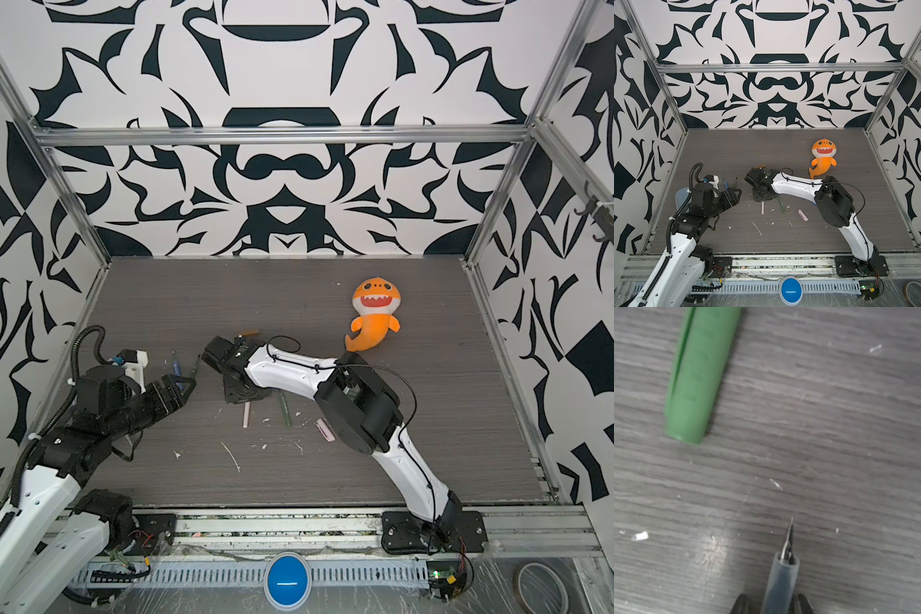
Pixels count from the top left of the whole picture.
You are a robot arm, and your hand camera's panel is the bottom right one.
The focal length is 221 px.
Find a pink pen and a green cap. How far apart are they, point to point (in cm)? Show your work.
Pink pen: at (778, 604), depth ≈ 8.8 cm
Green cap: at (696, 365), depth ≈ 7.3 cm
Difference in the image plane ≈ 8.7 cm
Depth difference = 8.8 − 7.3 = 1.5 cm
Distance = √(difference in the image plane² + depth difference²) = √(8.7² + 1.5²) = 8.8 cm
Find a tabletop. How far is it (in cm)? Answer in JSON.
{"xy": [915, 416], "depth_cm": 8.0}
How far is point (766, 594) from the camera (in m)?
0.092
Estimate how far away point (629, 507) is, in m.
0.092
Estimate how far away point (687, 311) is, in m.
0.073
